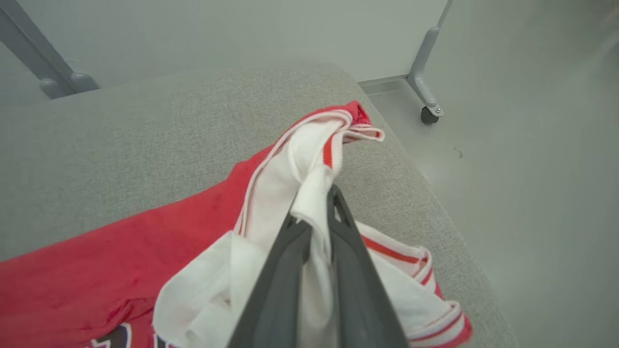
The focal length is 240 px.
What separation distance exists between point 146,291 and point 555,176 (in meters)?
1.012

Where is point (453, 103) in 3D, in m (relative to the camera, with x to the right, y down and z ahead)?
(0.567, -0.270, 0.921)

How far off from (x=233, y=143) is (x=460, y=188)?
2.319 ft

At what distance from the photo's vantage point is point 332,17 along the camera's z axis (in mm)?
598

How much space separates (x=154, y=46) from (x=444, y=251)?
66.6 cm

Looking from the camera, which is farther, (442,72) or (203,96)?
(442,72)

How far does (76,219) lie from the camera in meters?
0.205

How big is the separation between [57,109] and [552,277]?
1013 millimetres

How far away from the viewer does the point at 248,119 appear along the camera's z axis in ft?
0.950

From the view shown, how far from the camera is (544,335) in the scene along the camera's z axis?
48.3 centimetres

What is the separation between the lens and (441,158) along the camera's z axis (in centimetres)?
77.3

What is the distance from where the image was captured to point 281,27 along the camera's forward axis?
22.78 inches

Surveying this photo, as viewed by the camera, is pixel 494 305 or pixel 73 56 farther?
pixel 73 56

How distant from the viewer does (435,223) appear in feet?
0.813

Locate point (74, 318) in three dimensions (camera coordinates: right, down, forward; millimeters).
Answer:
(-169, 106, 162)

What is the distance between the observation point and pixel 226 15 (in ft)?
1.704

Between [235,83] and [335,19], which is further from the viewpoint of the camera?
[335,19]
